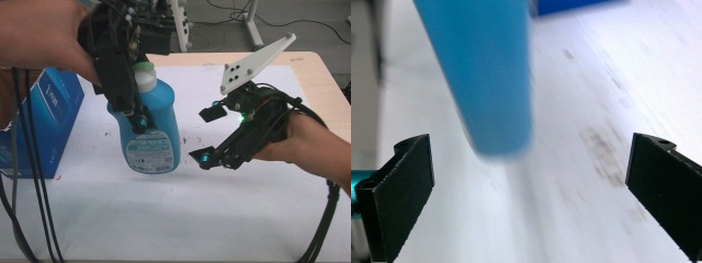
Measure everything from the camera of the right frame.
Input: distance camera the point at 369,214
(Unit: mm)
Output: roughly 59mm
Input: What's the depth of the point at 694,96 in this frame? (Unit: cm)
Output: roughly 29cm
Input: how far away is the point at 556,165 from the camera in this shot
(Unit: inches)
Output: roughly 10in
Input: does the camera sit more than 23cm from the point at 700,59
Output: yes
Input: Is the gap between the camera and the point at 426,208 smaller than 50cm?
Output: yes
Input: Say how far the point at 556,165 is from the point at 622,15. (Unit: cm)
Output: roughly 27cm
